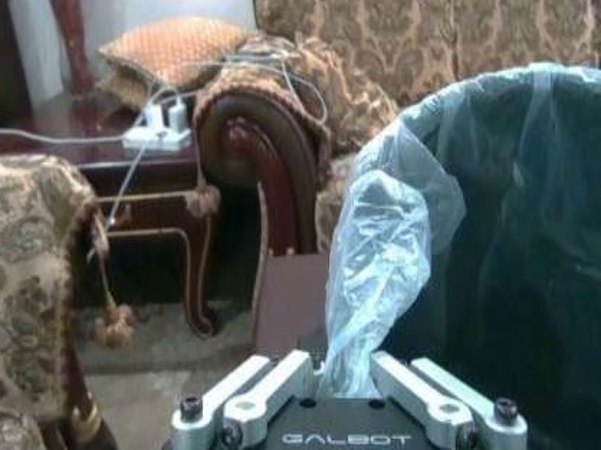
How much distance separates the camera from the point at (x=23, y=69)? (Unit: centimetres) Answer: Roughly 212.2 cm
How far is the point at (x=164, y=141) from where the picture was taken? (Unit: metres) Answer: Roughly 1.380 m
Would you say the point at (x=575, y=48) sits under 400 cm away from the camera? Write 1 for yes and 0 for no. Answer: 1
